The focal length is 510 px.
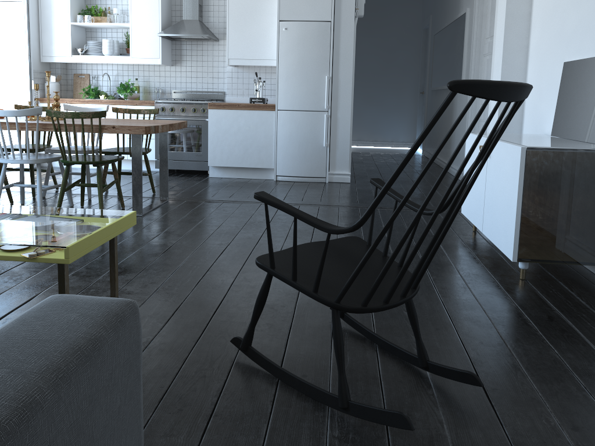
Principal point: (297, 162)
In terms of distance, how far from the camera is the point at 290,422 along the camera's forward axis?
151cm

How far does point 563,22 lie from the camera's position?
3502mm

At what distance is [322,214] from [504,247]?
169 cm

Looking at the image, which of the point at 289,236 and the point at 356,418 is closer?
the point at 356,418

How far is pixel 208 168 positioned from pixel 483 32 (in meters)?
3.54

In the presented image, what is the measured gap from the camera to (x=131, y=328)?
113 cm

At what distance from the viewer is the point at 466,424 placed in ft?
4.98

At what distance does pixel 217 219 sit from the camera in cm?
398

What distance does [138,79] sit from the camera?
679 cm

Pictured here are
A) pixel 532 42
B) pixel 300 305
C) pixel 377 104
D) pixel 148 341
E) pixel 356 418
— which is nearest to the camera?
pixel 356 418

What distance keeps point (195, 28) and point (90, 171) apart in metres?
2.18

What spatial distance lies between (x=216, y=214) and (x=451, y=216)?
2839 millimetres

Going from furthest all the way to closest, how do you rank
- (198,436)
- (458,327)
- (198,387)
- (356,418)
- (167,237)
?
(167,237) > (458,327) > (198,387) > (356,418) > (198,436)

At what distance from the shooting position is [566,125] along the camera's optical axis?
3.30m

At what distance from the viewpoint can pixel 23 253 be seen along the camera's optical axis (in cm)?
188

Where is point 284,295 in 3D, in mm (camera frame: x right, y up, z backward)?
(-63, -648, -2475)

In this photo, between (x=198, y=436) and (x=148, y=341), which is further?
(x=148, y=341)

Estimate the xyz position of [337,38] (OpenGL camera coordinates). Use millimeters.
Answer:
(453, 1392, -5742)

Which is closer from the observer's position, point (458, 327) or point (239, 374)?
point (239, 374)

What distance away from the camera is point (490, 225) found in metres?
3.12

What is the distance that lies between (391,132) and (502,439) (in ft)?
30.6

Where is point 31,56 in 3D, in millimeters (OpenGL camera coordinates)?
(-3268, 1304, -6290)

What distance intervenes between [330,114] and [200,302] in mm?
3967
